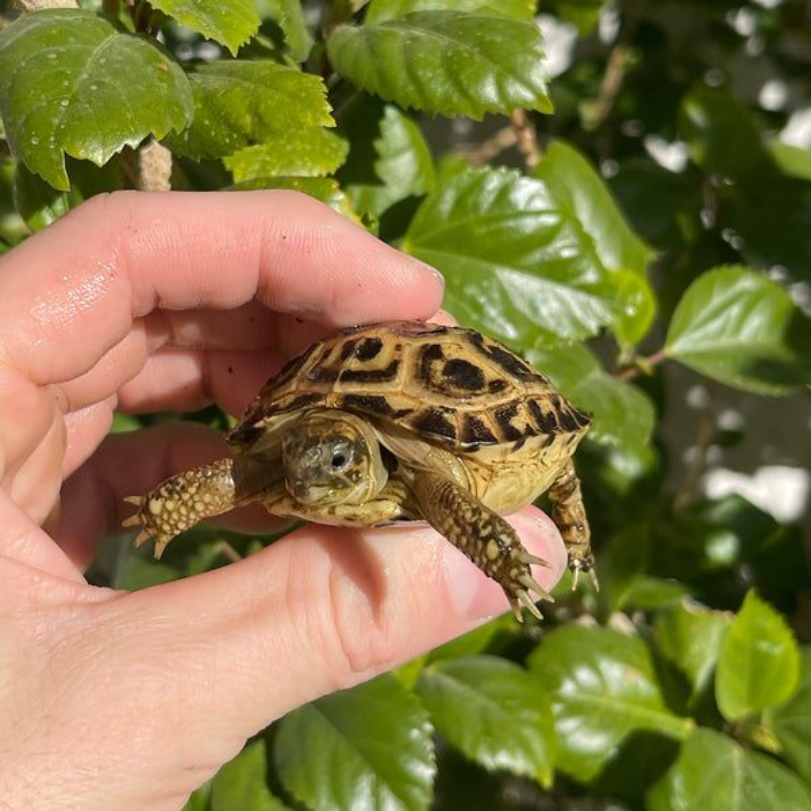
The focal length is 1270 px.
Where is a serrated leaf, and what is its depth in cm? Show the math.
Location: (517, 258)
Edges: (427, 199), (614, 323)
Apparent size = √((614 − 427)² + (323 − 199)²) = 224 px
True size ≈ 4.2 cm
Distance = focal length × true size / apparent size = 1270 × 4.2 / 224 = 23.8 cm
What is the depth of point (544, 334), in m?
0.240
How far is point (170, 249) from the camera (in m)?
0.234
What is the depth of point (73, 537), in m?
0.270
